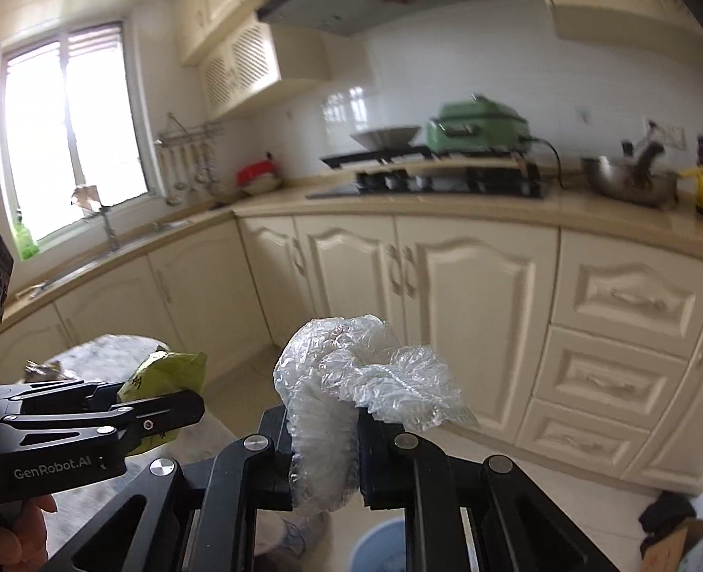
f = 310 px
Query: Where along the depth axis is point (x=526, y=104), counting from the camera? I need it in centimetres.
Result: 84.1 cm
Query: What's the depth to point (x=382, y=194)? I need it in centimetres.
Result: 84.2 cm
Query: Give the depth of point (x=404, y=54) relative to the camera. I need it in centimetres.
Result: 102.3 cm
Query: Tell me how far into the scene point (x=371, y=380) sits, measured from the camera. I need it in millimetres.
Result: 101 mm
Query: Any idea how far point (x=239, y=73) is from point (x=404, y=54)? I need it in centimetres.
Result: 82.5 cm
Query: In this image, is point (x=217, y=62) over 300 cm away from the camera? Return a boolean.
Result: false
